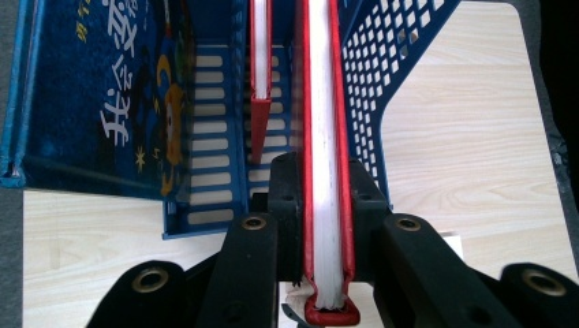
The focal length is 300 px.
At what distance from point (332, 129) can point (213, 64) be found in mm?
371

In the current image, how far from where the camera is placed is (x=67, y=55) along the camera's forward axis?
117 mm

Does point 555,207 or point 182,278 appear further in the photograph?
point 555,207

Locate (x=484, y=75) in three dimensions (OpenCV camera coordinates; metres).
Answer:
(0.341, -0.154, 0.514)

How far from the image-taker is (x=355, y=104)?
410 mm

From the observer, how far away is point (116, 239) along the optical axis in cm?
36.1

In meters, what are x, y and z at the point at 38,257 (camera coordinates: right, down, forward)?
(-0.291, 0.109, 0.342)

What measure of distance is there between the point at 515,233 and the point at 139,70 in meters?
0.57

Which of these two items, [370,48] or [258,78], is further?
[370,48]

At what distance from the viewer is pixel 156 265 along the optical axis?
6.3 cm

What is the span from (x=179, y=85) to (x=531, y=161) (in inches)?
22.63

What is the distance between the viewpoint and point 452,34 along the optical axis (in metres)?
0.51

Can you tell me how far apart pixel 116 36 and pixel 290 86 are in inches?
11.55

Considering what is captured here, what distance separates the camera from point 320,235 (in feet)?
0.26

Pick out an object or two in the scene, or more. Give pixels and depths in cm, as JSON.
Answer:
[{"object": "blue book", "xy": [88, 88], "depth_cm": 13.2}, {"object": "thinner red book", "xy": [260, 62], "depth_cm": 16.5}, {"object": "rack", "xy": [402, 62], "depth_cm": 30.3}]

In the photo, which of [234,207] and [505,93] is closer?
[234,207]

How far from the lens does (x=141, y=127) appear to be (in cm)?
19.7

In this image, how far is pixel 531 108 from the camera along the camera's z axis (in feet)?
1.72
